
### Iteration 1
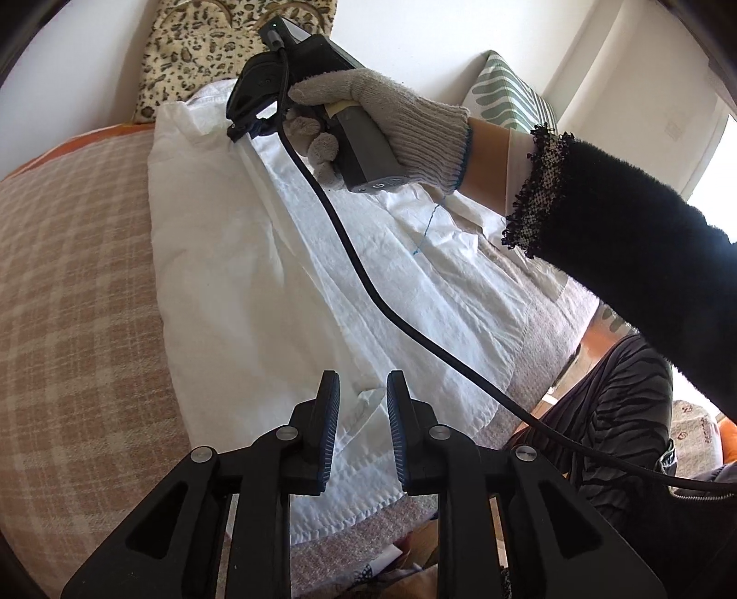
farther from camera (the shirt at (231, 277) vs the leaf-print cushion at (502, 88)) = leaf-print cushion
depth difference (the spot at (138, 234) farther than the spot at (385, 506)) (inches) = 1.8
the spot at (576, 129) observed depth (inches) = 37.7

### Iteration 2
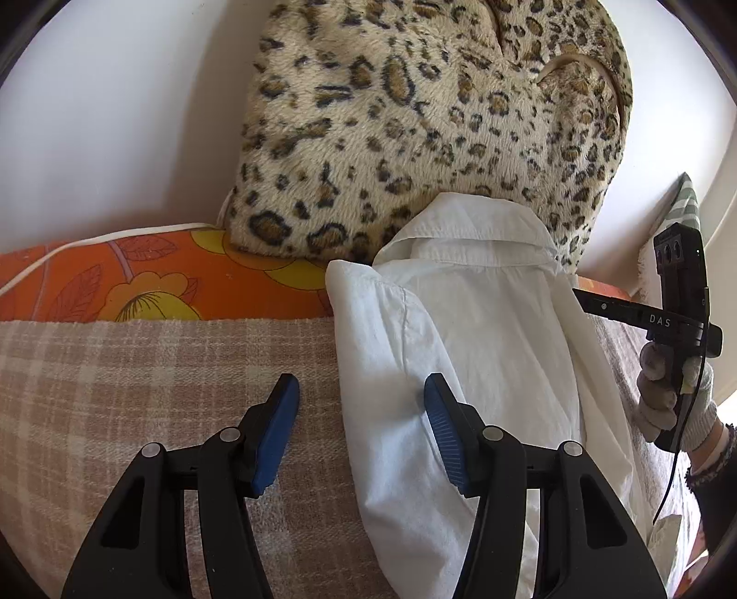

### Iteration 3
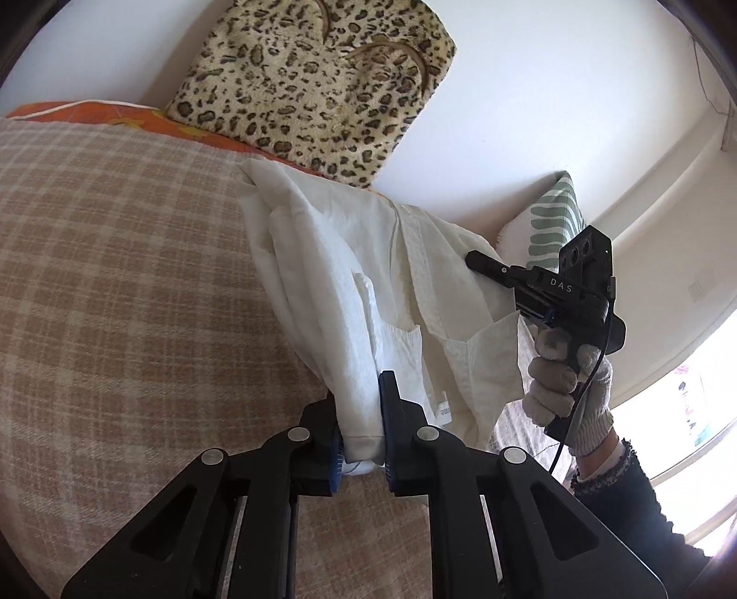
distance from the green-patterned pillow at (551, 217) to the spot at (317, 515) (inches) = 34.5
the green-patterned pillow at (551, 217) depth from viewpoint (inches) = 26.3
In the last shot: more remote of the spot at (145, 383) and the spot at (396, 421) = spot at (145, 383)
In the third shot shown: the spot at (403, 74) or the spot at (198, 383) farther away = spot at (403, 74)
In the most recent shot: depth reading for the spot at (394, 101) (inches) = 13.7
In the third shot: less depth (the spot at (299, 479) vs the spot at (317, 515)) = spot at (299, 479)
